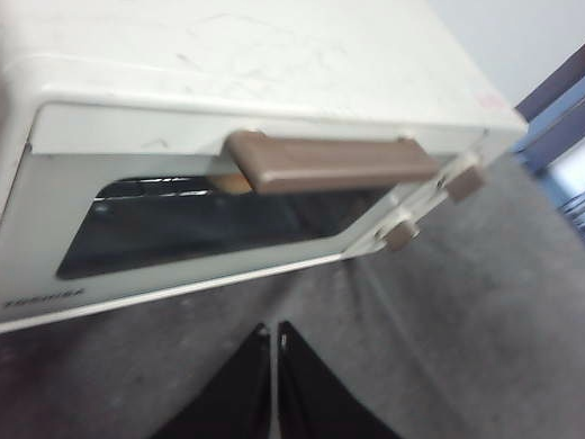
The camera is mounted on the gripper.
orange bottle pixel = Orange bottle not visible.
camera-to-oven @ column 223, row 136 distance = 206 millimetres.
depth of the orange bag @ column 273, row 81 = No orange bag visible.
